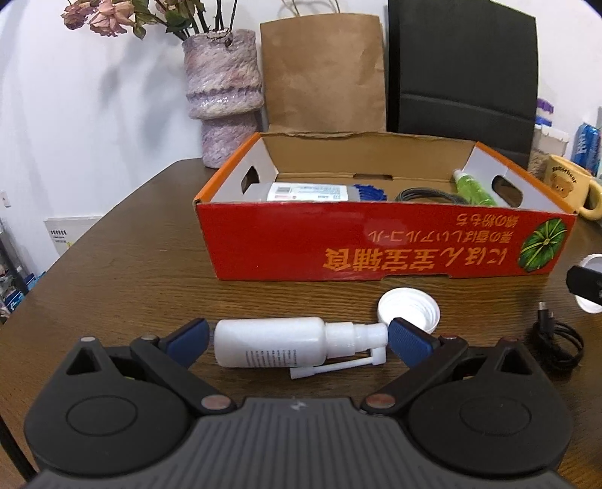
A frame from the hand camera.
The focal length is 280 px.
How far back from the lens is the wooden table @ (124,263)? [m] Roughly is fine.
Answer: 0.25 meters or so.
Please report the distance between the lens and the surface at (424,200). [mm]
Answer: 327 millimeters.
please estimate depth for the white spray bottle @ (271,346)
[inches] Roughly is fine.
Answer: Depth: 6 inches.
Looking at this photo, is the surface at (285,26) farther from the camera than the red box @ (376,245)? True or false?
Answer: True.
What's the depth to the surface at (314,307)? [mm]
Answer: Looks like 196 millimeters.
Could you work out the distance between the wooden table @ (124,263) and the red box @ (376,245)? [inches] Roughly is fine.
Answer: My estimate is 9 inches.
